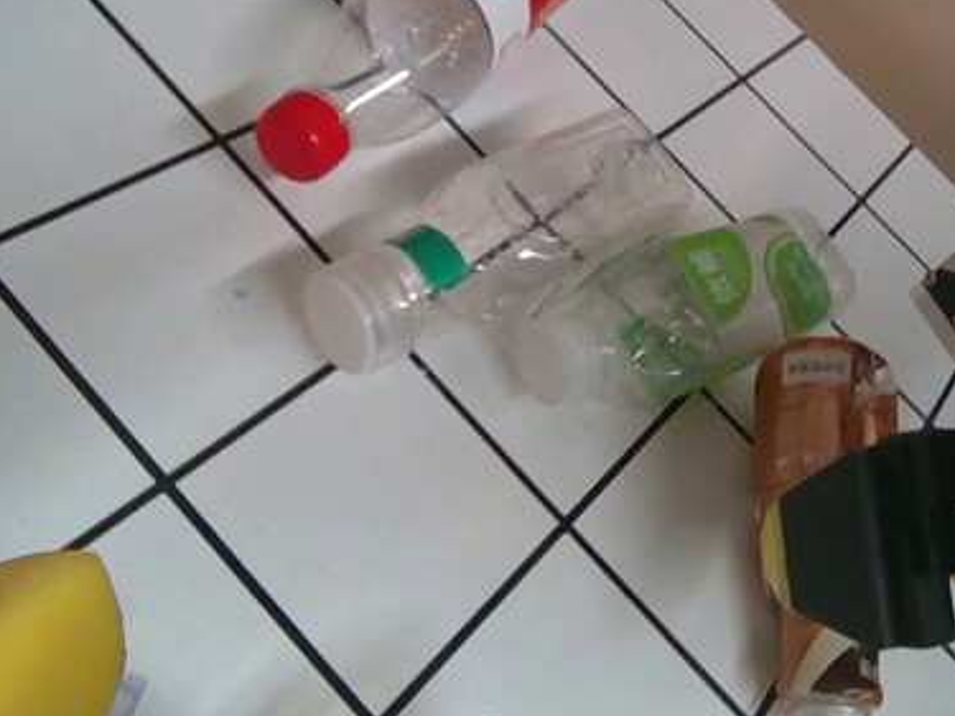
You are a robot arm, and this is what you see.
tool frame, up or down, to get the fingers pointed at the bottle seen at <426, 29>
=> Down
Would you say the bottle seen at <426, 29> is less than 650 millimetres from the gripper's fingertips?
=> Yes
